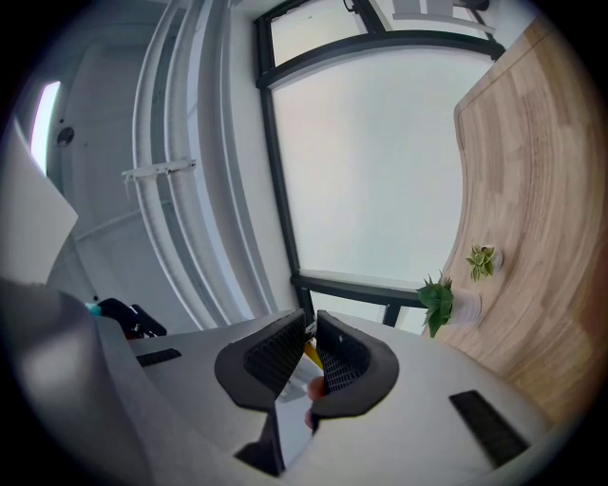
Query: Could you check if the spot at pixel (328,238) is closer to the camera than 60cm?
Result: No.
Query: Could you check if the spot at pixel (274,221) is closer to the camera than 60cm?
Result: No.
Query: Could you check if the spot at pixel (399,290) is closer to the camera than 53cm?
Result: No.
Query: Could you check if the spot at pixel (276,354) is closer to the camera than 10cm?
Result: Yes.
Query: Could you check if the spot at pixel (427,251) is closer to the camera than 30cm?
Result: No.
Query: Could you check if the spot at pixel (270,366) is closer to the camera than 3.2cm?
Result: No.
